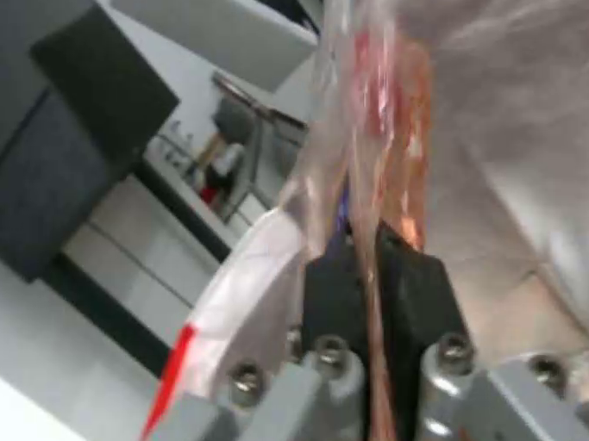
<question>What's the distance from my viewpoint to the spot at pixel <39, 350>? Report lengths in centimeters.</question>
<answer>Roughly 82.5 cm</answer>
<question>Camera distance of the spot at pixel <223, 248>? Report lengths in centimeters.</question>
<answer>Roughly 144.0 cm</answer>
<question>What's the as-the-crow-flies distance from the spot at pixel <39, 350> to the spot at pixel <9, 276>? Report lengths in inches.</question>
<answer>Roughly 5.2 in</answer>
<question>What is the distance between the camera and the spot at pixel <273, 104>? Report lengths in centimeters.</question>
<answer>Roughly 279.3 cm</answer>
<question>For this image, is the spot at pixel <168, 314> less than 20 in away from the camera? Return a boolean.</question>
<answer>False</answer>
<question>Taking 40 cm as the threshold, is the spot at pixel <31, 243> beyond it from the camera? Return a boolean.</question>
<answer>True</answer>
